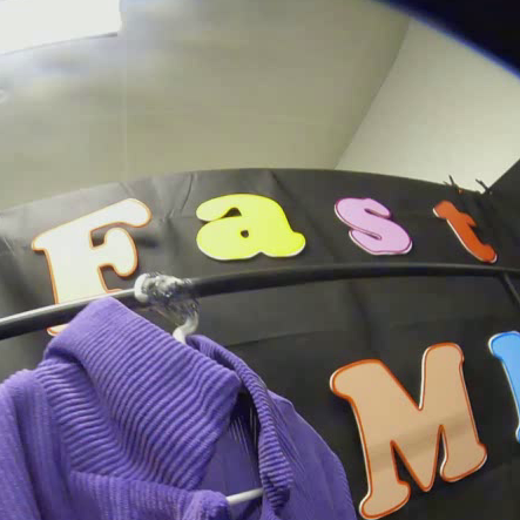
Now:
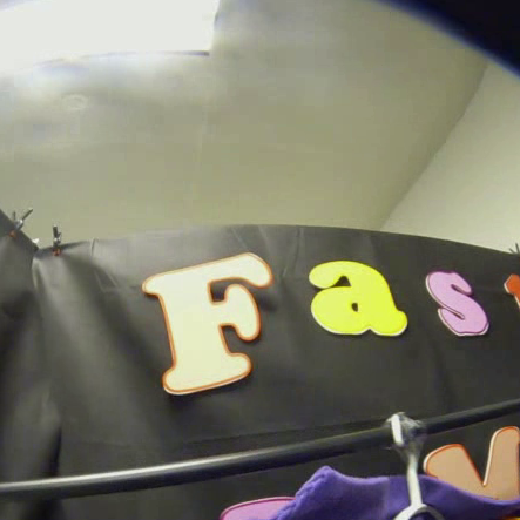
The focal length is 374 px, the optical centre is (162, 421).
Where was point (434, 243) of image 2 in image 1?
[347, 175]
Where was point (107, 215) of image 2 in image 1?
[43, 196]
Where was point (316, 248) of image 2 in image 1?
[209, 188]
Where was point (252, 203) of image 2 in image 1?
[186, 168]
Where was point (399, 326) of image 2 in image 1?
[296, 247]
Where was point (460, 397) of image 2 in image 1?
[377, 312]
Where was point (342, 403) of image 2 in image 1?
[231, 324]
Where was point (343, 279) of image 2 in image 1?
[233, 211]
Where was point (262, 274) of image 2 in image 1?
[141, 215]
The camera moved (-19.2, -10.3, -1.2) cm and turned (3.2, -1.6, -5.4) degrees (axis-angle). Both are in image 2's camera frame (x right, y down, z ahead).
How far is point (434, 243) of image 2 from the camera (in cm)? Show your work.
In image 1: (347, 175)
Lens distortion: too large to triangulate
Depth: about 78.0 cm
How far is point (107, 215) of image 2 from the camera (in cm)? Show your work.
In image 1: (43, 196)
Lens distortion: too large to triangulate
Depth: about 190.8 cm
